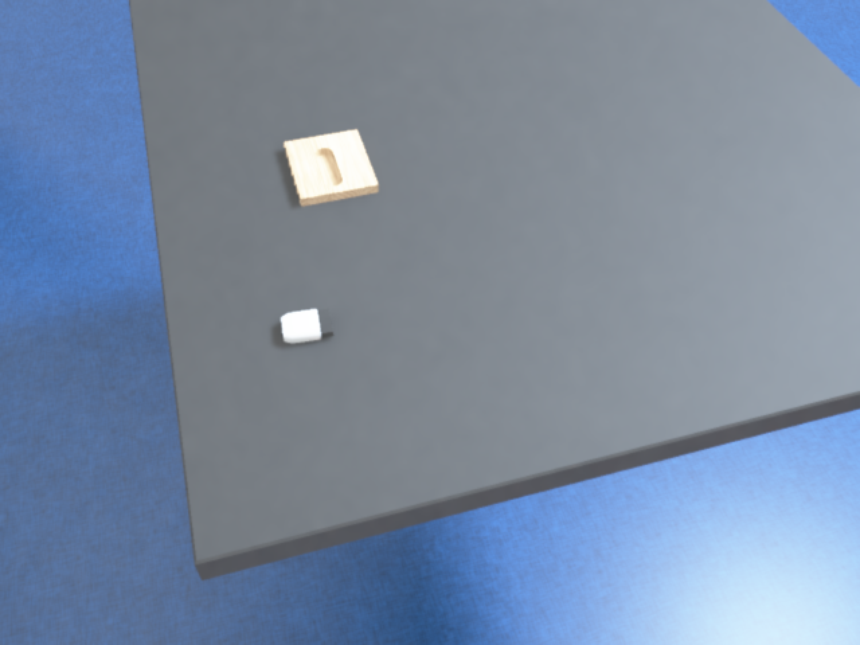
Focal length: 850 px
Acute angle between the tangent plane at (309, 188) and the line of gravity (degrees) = 89
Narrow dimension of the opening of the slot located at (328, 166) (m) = 0.019
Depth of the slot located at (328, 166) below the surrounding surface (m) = 0.009
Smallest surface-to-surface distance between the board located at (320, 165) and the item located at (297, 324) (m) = 0.145
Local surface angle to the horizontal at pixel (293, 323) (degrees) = 2
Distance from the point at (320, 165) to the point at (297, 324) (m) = 0.223
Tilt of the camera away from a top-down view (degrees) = 41
